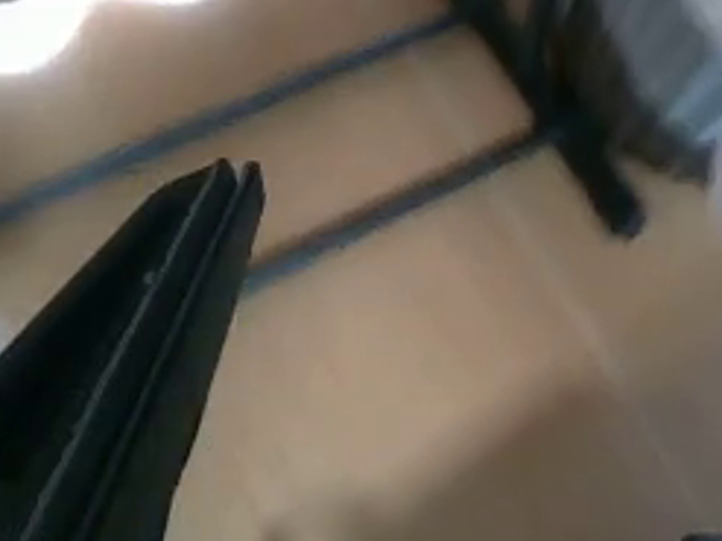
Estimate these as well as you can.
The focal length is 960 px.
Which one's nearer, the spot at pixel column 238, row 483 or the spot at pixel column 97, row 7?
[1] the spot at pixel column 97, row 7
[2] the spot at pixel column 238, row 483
2

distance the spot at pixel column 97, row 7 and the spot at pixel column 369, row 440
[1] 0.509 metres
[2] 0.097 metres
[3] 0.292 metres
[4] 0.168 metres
1

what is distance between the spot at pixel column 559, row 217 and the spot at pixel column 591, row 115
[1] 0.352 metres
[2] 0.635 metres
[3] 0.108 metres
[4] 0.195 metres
3

